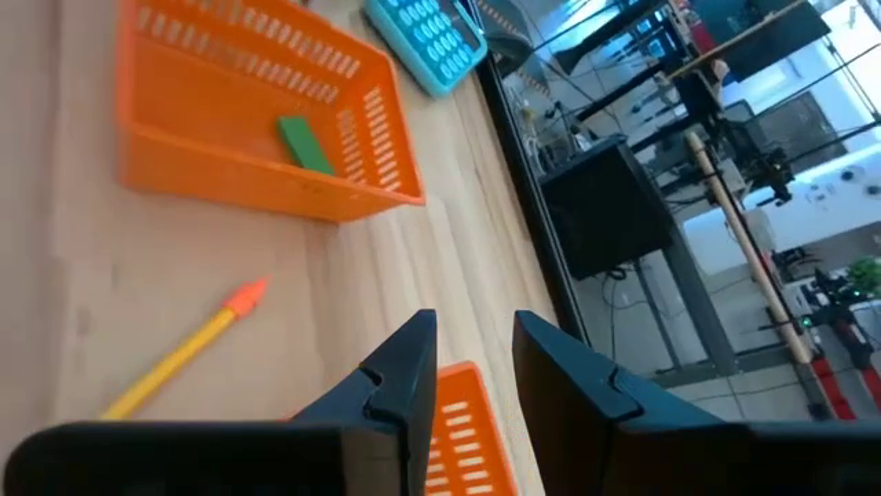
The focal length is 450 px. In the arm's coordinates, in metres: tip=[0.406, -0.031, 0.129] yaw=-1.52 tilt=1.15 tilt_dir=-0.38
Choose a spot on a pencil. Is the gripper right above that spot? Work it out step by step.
Pencil: pixel (186, 350)
Where the gripper would land: (236, 433)
Gap right in the image ≈ -0.033 m
Gap up in the image ≈ 0.027 m
Image right, in the arm's axes = (cos(yaw), sin(yaw)) = (cos(-1.52), sin(-1.52)) = (0.051, -0.999)
Image up, in the arm's axes = (-sin(yaw), cos(yaw)) = (0.999, 0.051)
Move = gap right · image right + gap up · image up = -0.033 · (0.051, -0.999) + 0.027 · (0.999, 0.051) = (0.025, 0.034) m
Goal = tip + move = (0.406, -0.031) + (0.025, 0.034) = (0.431, 0.003) m
Distance to move = √(0.025² + 0.034²) = 0.042 m
Lined up (within 0.02 m)? 0.042 ≥ 0.02, so no
